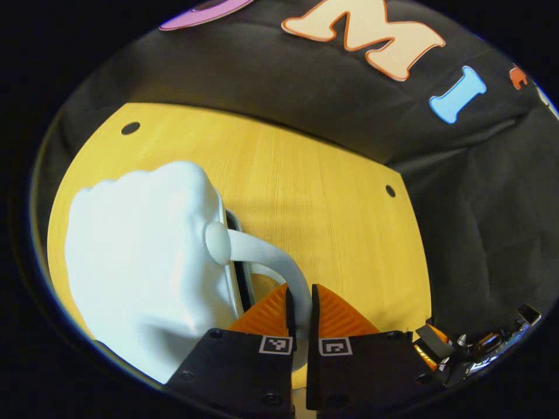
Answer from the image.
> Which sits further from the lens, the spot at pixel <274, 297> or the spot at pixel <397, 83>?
spot at pixel <397, 83>
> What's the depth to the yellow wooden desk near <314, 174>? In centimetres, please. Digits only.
45.4
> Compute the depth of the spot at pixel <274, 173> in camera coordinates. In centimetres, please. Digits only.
40.6
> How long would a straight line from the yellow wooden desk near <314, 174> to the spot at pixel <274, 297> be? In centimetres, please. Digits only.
38.8
